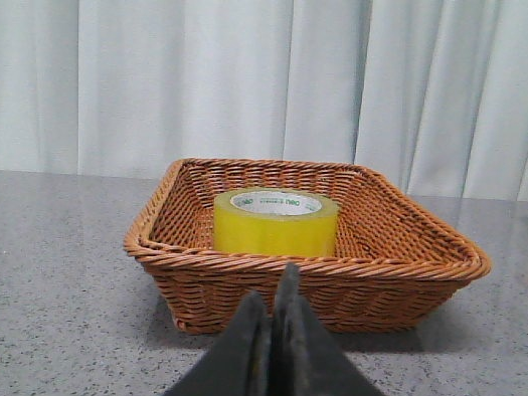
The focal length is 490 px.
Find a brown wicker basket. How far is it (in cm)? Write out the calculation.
Position in the image: (414, 262)
Opposite edges: (125, 245), (476, 245)
Size in the image = 476 − 125 = 351 px
Physical size ≈ 23.9 cm
Distance from the camera = focal length × physical size ÷ size in the image = 490 × 23.9 ÷ 351 = 33.4 cm
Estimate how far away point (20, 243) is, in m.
0.48
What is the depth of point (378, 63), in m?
0.74
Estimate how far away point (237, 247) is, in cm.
40.0
